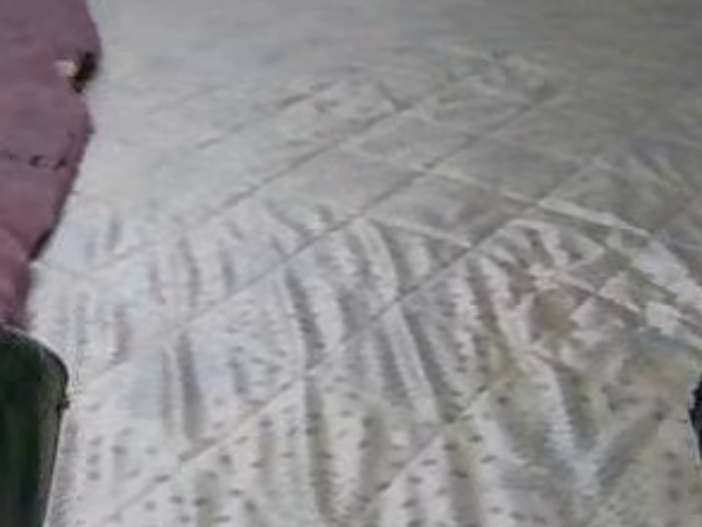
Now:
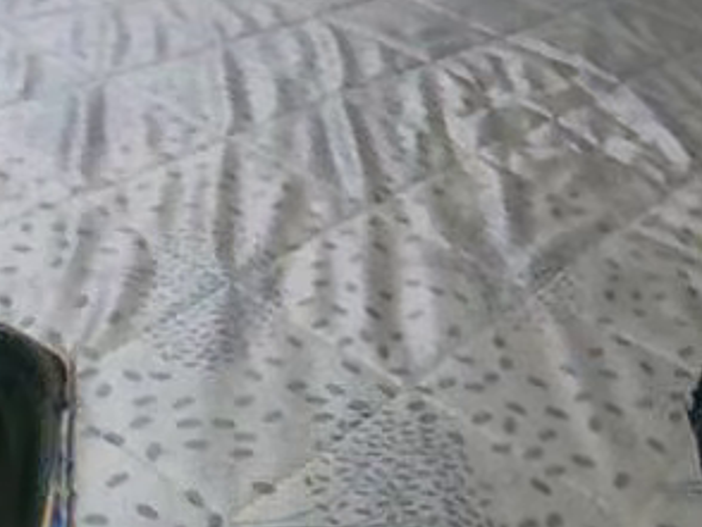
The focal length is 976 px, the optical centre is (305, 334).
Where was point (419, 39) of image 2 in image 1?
[458, 222]
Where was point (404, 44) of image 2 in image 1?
[446, 231]
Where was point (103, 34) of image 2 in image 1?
[175, 272]
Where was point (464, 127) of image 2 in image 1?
[514, 320]
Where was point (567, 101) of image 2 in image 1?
[604, 269]
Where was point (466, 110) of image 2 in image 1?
[514, 299]
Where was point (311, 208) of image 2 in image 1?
[392, 440]
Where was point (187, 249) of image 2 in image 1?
[291, 504]
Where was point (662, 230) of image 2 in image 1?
out of view
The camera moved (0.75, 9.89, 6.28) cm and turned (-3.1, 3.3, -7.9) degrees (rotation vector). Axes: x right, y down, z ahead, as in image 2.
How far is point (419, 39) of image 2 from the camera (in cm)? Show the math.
In image 1: (458, 222)
Lens distortion: small
Without the rotation = (458, 222) rotated by (3.1, -3.3, 7.9) degrees = (419, 188)
Shift in y = 188 − 39 = 149 px
Pixels from centre = 188 − 334 = -146 px
Depth = (focal length × move down − pixels from centre × move ahead) / shift = (976 × 9.89 − (-146) × 6.28) / 149 = (9652.64 − (-916.88)) / 149 = 10569.52 / 149 = 70.9 cm
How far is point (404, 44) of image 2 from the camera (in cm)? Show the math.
In image 1: (446, 231)
Lens distortion: small
Without the rotation = (446, 231) rotated by (3.1, -3.3, 7.9) degrees = (406, 195)
Shift in y = 195 − 44 = 151 px
Pixels from centre = 195 − 334 = -139 px
Depth = (focal length × move down − pixels from centre × move ahead) / shift = (976 × 9.89 − (-139) × 6.28) / 151 = (9652.64 − (-872.92)) / 151 = 10525.56 / 151 = 69.7 cm
